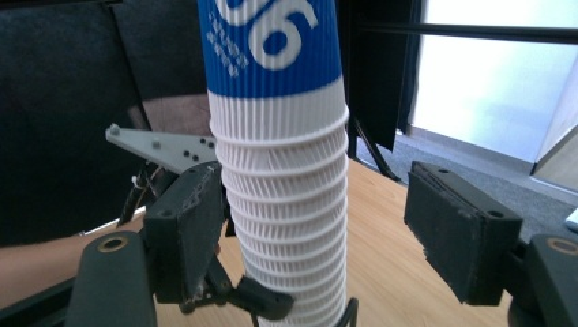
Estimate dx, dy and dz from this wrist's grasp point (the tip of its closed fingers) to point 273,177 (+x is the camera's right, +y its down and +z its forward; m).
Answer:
(-0.016, 0.001, 0.033)

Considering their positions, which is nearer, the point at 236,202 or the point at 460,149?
the point at 236,202

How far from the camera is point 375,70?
4.857 ft

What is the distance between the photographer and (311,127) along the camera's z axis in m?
0.137

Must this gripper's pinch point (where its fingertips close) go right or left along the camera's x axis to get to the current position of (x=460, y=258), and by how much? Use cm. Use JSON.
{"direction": "right", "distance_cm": 3.6}

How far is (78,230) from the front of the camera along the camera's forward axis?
3.990 feet

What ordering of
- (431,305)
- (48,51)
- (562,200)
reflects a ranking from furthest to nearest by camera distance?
(562,200) → (48,51) → (431,305)

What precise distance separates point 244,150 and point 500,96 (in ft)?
5.822

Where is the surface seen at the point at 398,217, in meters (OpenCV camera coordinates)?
(0.190, 0.094, 0.510)

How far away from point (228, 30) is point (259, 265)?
0.133 meters

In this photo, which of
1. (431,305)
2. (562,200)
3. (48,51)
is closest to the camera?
(431,305)

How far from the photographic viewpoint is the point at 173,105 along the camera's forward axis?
1273 millimetres

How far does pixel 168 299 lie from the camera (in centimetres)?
7.4

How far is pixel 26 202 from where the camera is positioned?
1063 millimetres

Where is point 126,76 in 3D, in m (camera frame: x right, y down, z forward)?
(-0.624, -0.331, 1.133)

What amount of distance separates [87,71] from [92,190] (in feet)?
1.529

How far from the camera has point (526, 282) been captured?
0.216 feet

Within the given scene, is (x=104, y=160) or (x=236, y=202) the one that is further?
(x=104, y=160)

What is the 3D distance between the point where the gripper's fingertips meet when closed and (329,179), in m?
0.046

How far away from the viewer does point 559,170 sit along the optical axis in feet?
5.043

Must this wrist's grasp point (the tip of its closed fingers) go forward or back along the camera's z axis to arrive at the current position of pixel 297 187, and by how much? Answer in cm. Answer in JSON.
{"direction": "forward", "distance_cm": 3.8}

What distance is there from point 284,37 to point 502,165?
189.6 cm

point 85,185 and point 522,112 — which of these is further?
point 522,112

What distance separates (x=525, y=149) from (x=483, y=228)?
6.072 feet

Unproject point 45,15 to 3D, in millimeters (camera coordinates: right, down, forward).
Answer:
(-764, -464, 928)

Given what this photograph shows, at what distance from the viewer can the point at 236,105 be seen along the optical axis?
132 mm

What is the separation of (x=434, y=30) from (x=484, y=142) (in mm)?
835
